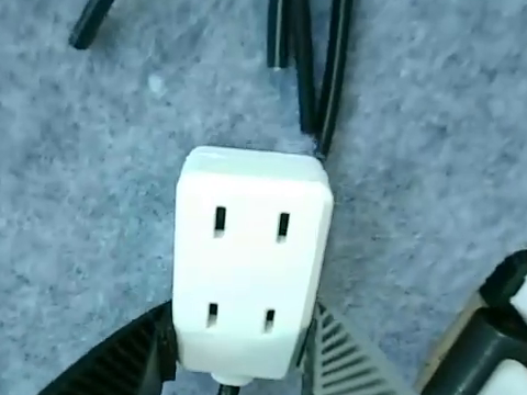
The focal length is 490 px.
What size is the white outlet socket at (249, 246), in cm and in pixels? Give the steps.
Actual size ≈ 5.7 cm
Endpoints: (236, 385), (259, 151)
Apparent size = √((259 − 236)² + (385 − 151)²) = 235 px
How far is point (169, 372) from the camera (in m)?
0.116
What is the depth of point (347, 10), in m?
0.094
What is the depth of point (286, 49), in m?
0.097
